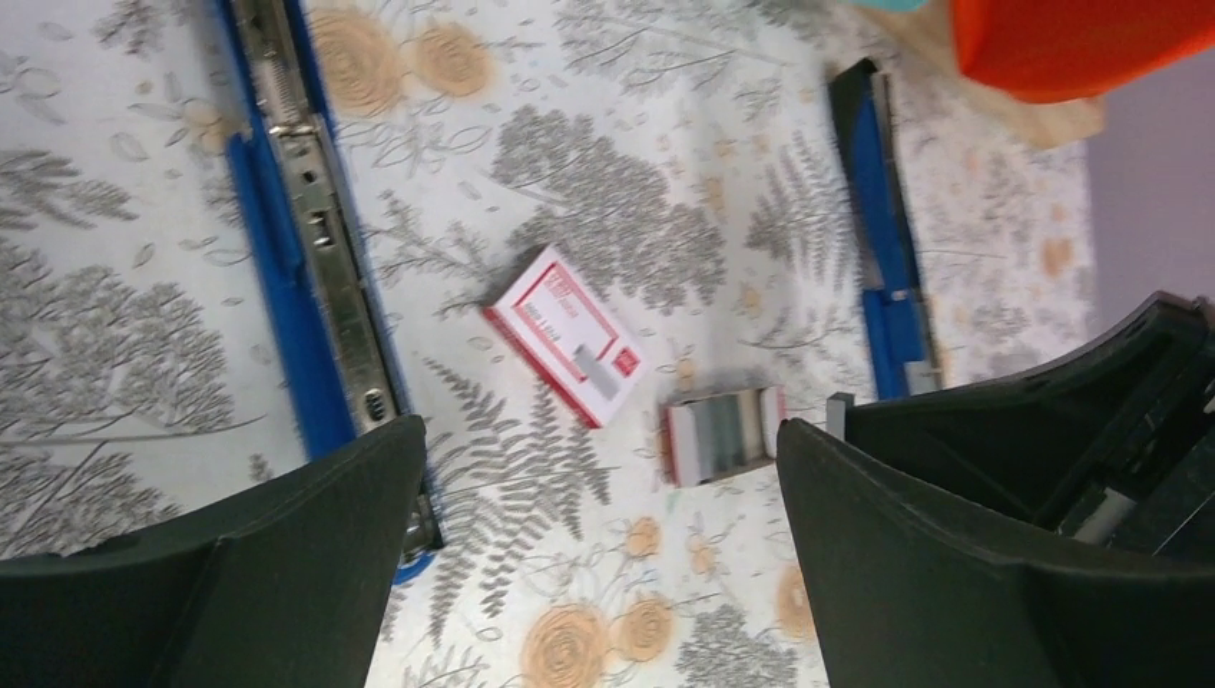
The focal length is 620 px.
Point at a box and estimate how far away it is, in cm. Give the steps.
Pixel: (563, 330)
Opposite edges: (517, 278), (626, 395)
Size in the image = √((626 − 517)² + (395 − 278)²) = 160 px
Physical size ≈ 6.7 cm
Distance = focal length × physical size / size in the image = 620 × 6.7 / 160 = 26.0 cm
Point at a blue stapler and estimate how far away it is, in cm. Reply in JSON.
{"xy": [310, 257], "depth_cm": 17.8}
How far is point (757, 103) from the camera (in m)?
0.34
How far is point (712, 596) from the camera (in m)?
0.29
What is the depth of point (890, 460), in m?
0.25
